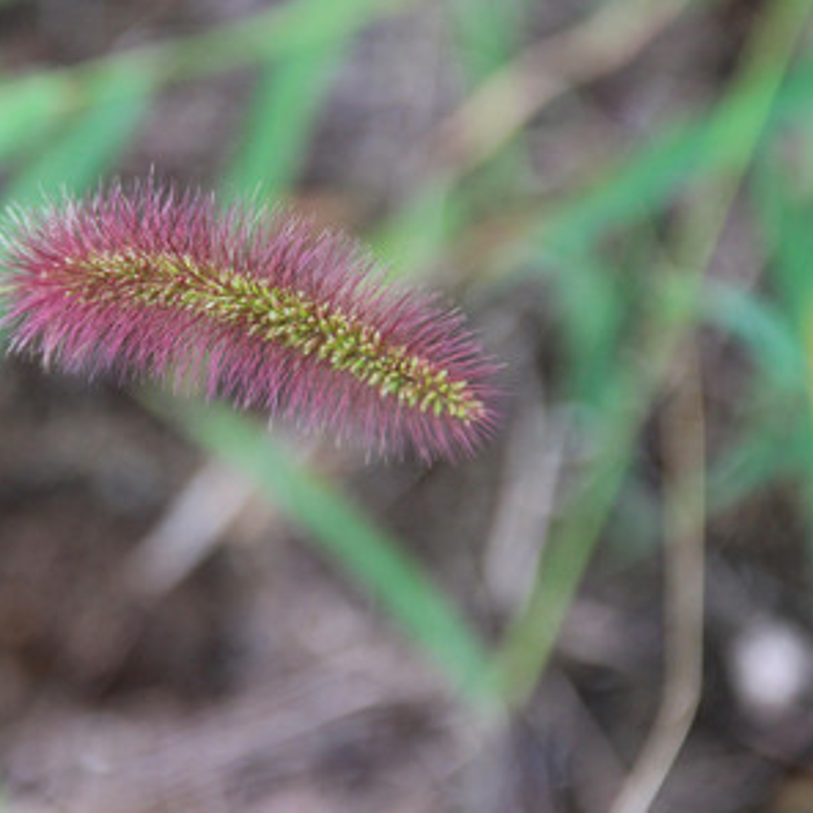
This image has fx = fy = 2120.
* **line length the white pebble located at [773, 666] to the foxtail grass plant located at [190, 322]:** 137 mm
